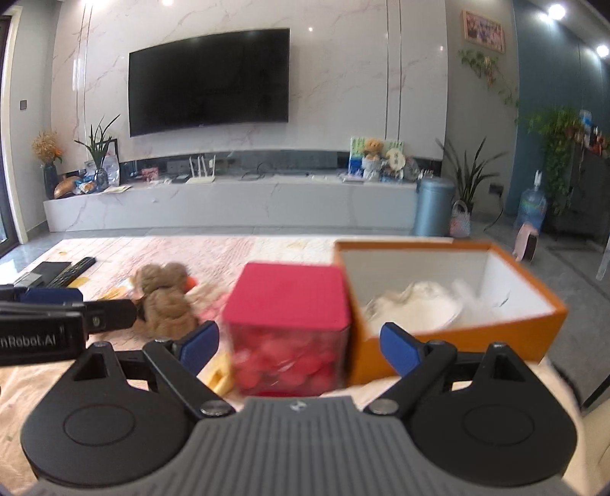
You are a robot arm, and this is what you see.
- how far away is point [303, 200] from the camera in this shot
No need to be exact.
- About 1.8 m
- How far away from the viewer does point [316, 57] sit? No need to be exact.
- About 1.6 m
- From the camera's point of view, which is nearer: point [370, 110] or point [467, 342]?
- Point [467, 342]
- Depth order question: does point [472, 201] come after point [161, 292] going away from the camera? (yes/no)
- Yes
